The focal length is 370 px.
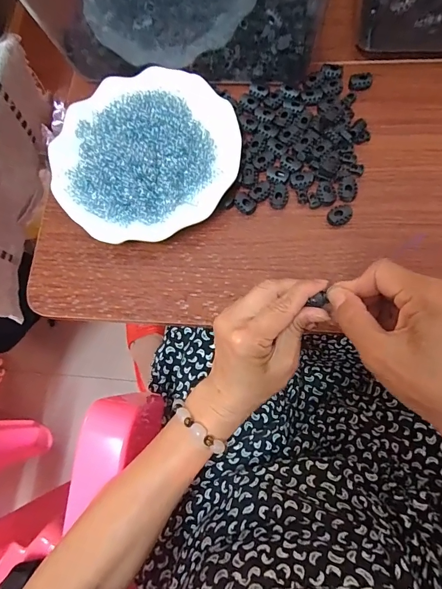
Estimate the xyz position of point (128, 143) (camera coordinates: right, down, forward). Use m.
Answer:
(-0.086, -0.141, 0.342)

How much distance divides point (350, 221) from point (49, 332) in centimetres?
77.2

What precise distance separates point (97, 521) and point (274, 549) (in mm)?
147

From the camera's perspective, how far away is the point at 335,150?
1.161ft

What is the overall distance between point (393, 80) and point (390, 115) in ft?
0.148

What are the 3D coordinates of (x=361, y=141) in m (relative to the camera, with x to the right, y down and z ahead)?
(0.137, -0.149, 0.357)

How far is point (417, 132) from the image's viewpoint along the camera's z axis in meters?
0.360

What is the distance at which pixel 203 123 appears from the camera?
37.0cm

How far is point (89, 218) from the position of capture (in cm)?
34.4

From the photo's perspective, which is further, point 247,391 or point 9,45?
point 9,45

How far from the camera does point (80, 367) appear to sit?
0.827 meters

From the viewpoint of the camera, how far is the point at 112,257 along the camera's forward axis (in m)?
0.358

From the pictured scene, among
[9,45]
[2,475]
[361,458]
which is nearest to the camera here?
[361,458]

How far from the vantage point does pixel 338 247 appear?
341mm

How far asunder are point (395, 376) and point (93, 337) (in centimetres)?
72.4

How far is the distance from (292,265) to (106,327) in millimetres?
594

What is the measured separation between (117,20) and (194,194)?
0.227 metres

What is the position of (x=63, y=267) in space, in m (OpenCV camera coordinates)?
(-0.155, -0.027, 0.363)

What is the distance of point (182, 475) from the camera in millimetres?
296

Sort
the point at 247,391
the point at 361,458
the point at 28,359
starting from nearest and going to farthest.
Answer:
the point at 247,391, the point at 361,458, the point at 28,359

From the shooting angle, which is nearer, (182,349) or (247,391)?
(247,391)

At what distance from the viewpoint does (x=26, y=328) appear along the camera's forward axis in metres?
0.653

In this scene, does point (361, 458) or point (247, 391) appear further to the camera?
point (361, 458)
